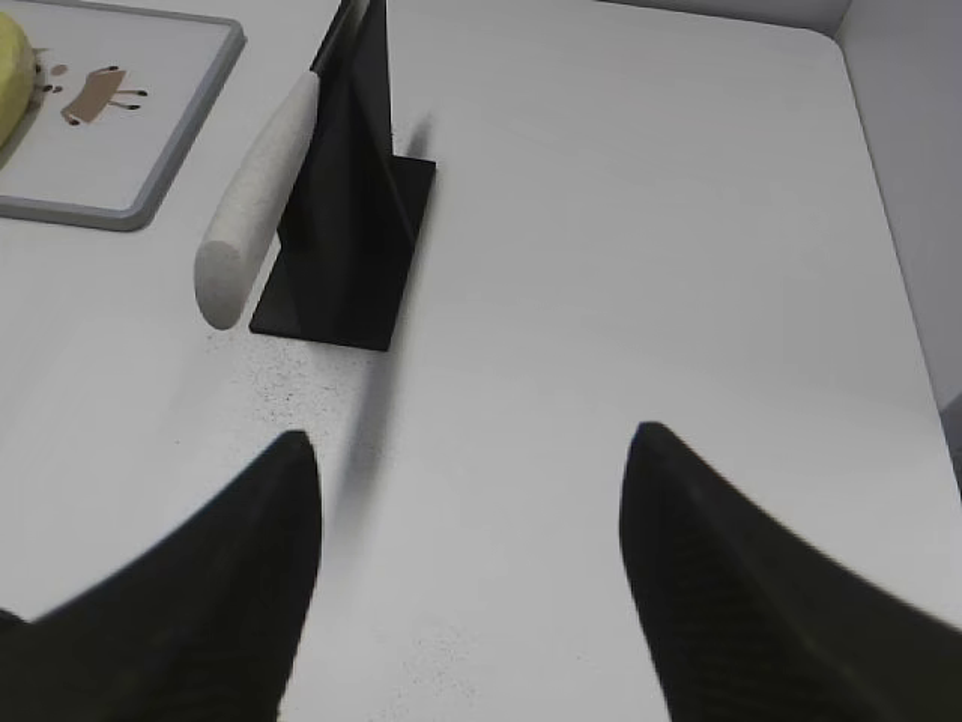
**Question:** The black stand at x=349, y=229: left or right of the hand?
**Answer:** Left

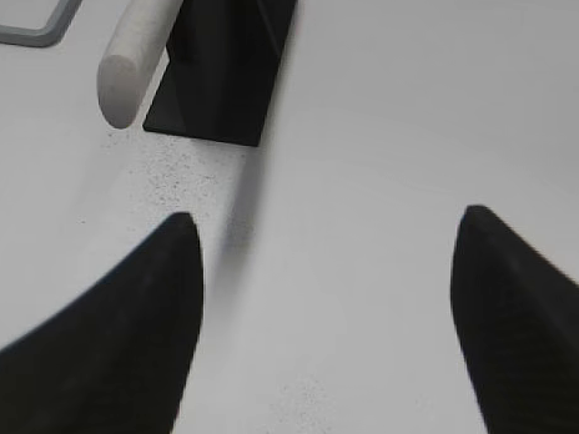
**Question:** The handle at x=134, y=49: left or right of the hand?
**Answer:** Left

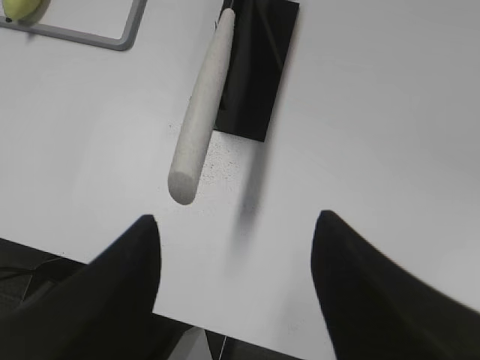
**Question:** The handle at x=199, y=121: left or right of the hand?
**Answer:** Left

